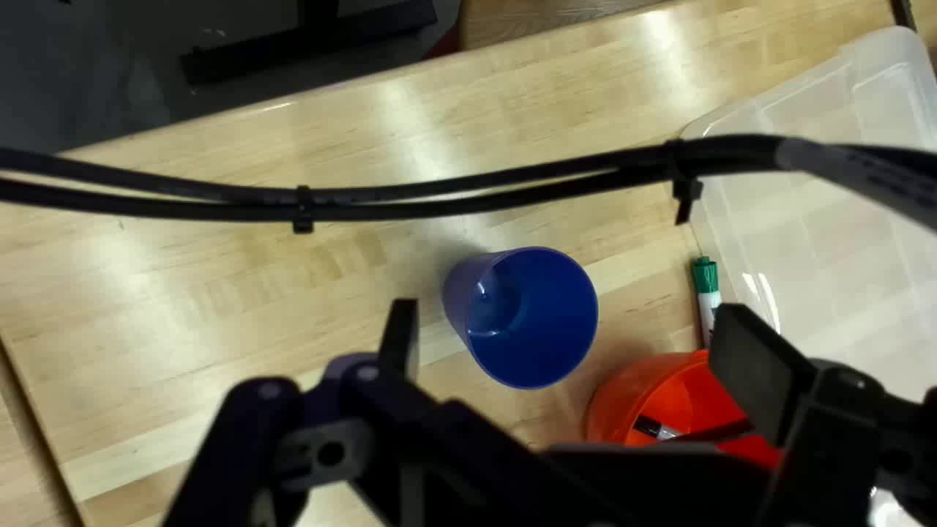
1. need width of the blue cup
approximately 89 mm
